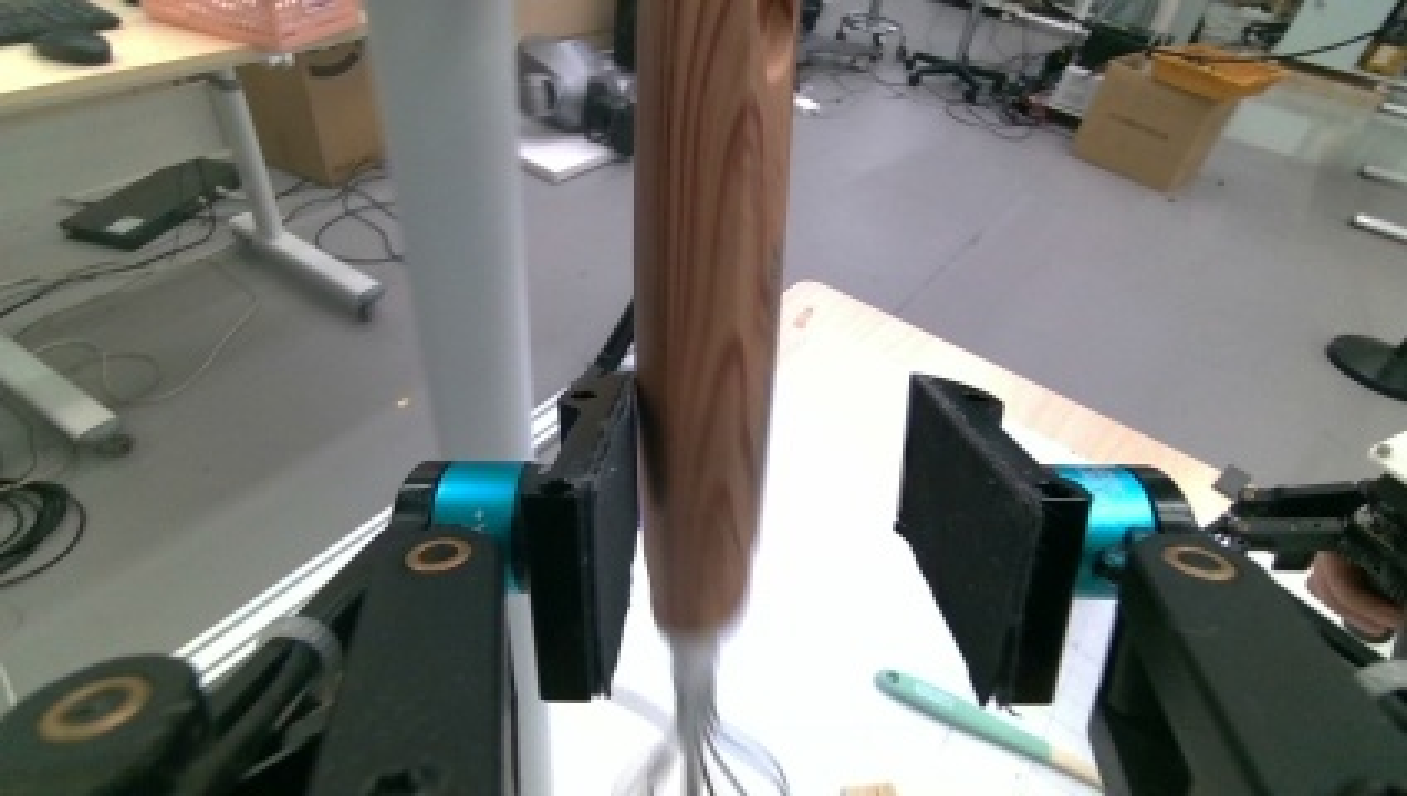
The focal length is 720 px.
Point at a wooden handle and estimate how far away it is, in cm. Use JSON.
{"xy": [715, 67], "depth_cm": 8.3}
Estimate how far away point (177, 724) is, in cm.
5.1
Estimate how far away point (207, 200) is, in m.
1.891
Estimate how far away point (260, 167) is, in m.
1.594
